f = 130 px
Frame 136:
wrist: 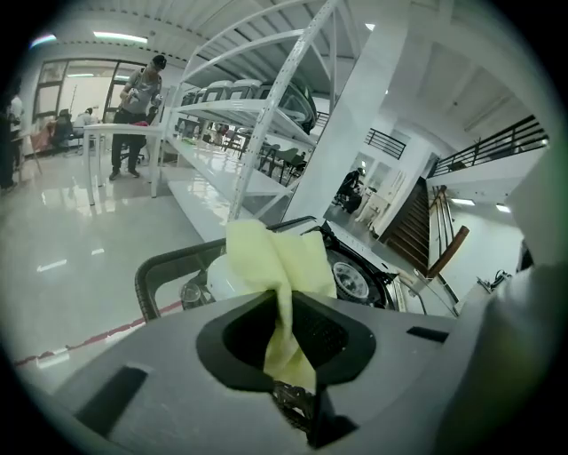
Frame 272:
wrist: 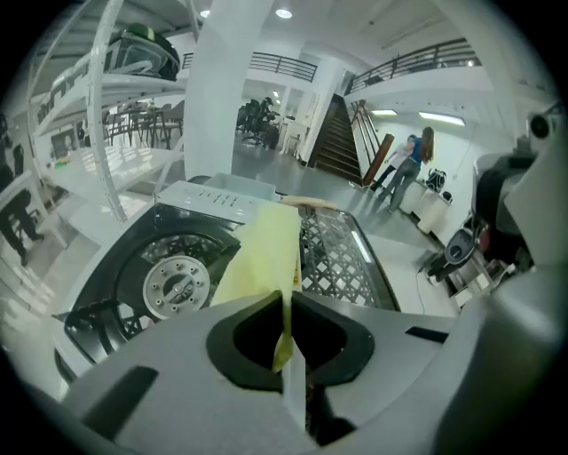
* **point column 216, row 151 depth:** 66.2cm
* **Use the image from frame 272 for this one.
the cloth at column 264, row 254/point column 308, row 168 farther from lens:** point column 308, row 168
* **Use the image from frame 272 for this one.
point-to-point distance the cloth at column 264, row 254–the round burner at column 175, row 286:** 9.9cm
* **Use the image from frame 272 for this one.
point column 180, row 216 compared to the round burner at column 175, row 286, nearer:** the round burner at column 175, row 286
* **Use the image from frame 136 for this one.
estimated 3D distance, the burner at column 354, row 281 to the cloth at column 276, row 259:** 15.8cm
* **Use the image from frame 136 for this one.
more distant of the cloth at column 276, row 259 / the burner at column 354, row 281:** the burner
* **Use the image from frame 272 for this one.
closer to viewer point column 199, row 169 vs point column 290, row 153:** point column 199, row 169
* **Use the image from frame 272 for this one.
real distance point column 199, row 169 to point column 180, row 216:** 67.9cm
